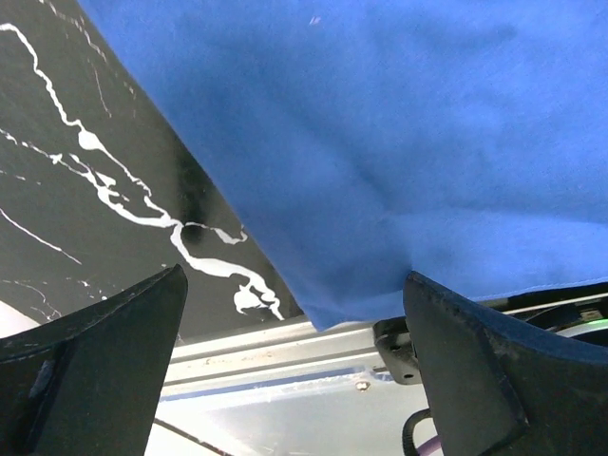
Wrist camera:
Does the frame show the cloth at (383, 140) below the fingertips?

no

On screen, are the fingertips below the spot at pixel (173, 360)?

no

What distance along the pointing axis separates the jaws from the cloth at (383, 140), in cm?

0.6 cm

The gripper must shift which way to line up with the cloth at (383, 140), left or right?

right

